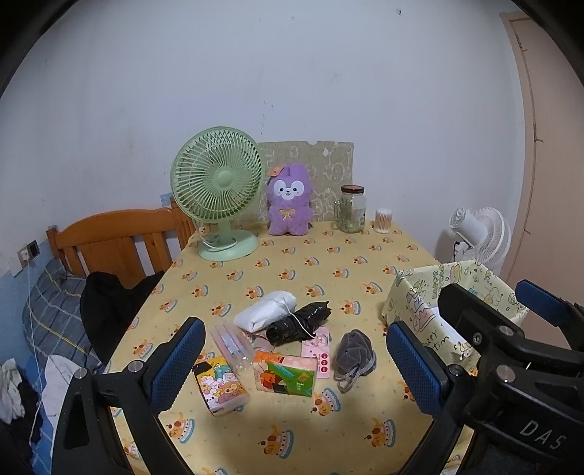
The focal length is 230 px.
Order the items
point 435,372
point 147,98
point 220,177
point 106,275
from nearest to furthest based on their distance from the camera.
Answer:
1. point 435,372
2. point 220,177
3. point 147,98
4. point 106,275

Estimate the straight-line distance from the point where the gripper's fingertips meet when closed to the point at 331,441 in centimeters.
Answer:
17.9

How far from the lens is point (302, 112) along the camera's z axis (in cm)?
60.9

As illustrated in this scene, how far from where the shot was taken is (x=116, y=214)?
2.176 feet

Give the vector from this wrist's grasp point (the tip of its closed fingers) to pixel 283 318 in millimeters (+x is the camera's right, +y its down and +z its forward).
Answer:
(-15, 50, 166)

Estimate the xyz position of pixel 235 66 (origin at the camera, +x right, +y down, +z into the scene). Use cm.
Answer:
(-18.9, -60.3, 51.0)

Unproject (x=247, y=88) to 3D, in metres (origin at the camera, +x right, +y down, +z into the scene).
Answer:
(-0.147, -0.525, 0.555)

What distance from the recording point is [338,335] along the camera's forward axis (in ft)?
1.081

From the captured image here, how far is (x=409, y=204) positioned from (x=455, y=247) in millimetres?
252

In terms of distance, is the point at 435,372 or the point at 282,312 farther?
the point at 282,312

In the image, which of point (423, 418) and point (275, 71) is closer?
point (423, 418)

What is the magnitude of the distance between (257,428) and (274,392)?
0.055 meters

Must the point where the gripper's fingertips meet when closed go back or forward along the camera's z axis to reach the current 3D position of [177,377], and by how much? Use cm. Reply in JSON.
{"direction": "back", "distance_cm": 5.5}

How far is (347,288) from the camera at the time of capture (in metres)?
0.437

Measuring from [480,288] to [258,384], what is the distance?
39.5cm

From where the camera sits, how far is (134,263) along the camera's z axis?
77.0 cm

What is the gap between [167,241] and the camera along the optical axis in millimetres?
762

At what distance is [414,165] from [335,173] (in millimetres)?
313

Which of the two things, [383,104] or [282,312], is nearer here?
[282,312]

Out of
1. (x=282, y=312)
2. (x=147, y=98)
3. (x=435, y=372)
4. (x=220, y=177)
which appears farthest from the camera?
(x=147, y=98)

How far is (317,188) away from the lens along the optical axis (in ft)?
2.403

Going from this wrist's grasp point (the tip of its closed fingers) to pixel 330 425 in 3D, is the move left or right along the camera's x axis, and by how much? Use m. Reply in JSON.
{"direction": "right", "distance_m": 0.041}

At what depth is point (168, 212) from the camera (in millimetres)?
690

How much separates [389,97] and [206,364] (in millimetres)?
880

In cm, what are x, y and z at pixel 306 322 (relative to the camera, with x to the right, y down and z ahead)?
(1.8, 9.6, 31.5)

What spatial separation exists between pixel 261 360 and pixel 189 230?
632 millimetres

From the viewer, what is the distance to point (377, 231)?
69.2 cm
